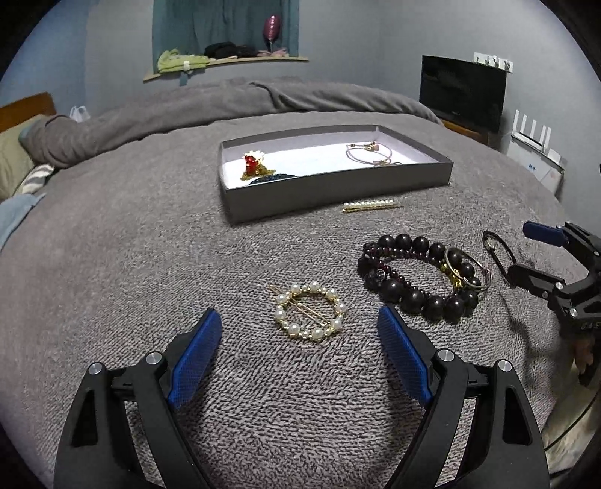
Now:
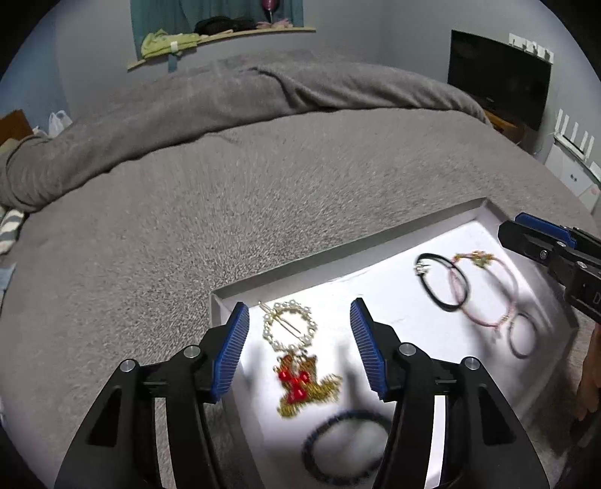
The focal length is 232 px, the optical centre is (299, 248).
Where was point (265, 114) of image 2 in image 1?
[258, 111]
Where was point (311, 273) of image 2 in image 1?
[269, 142]
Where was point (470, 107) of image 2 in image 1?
[421, 111]
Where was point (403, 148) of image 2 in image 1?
[344, 124]
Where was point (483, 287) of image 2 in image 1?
[369, 155]
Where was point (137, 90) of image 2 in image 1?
[160, 95]
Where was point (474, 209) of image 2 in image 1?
[369, 131]
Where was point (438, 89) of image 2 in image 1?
[392, 97]
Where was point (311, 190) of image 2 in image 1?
hidden
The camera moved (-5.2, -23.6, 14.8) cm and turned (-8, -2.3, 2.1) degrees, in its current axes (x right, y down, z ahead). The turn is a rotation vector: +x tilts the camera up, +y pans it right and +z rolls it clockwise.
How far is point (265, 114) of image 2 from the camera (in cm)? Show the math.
Match in image 1: (258, 111)
Lens distortion: too large to triangulate
Estimated depth ≈ 44.6 cm
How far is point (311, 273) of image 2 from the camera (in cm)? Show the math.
Match in image 1: (269, 142)
Lens distortion: too large to triangulate
Estimated depth ≈ 17.4 cm
